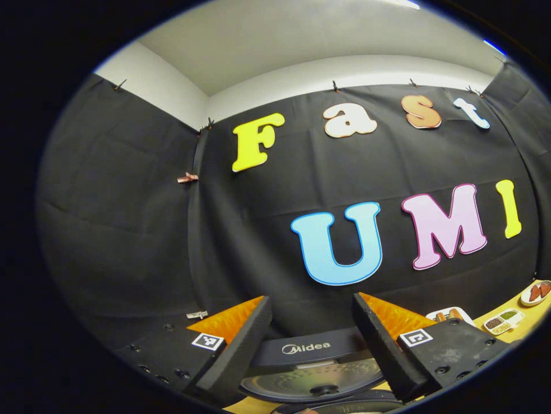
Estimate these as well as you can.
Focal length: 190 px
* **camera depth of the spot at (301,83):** 96.1 cm
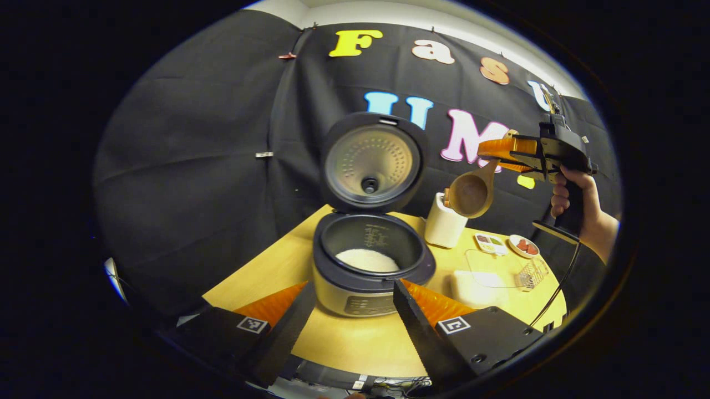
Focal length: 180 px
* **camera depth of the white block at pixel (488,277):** 37.4 cm
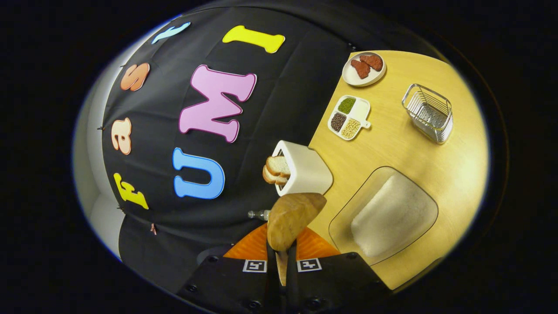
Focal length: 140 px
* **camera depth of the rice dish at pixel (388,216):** 22.2 cm
